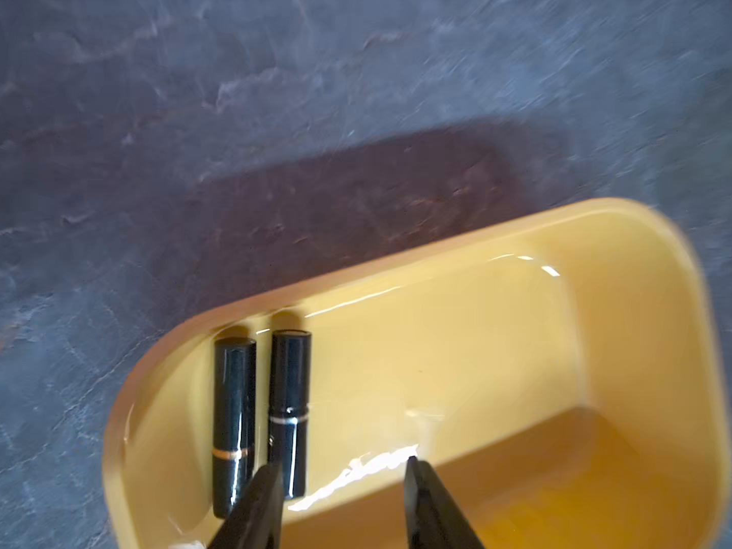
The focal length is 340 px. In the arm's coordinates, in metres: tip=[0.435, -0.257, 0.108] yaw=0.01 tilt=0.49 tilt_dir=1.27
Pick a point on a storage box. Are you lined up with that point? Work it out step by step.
Storage box: pixel (651, 310)
Going straight down, the gripper lands at: (316, 385)
Error right in the picture ~ 0.157 m
Error up in the picture ~ 0.038 m
Picture right, in the arm's axes = (cos(yaw), sin(yaw)) = (cos(0.01), sin(0.01)) = (1.000, 0.010)
Picture up, in the arm's axes = (-sin(yaw), cos(yaw)) = (-0.010, 1.000)
Move = error right * picture right + error up * picture up = 0.157 * (1.000, 0.010) + 0.038 * (-0.010, 1.000) = (0.157, 0.040) m
Target = tip + move = (0.435, -0.257) + (0.157, 0.040) = (0.592, -0.217) m
Distance to move = sqrt(0.157**2 + 0.040**2) = 0.162 m
Lined up (within 0.02 m)? 0.162 >= 0.02, so no
